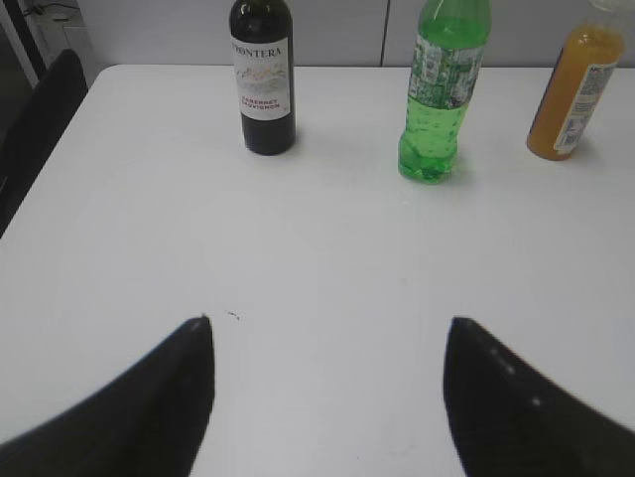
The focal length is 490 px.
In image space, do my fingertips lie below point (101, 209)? yes
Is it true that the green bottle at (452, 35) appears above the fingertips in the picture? yes
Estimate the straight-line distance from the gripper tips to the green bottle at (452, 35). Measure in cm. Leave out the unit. 35.4
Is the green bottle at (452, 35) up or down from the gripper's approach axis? up
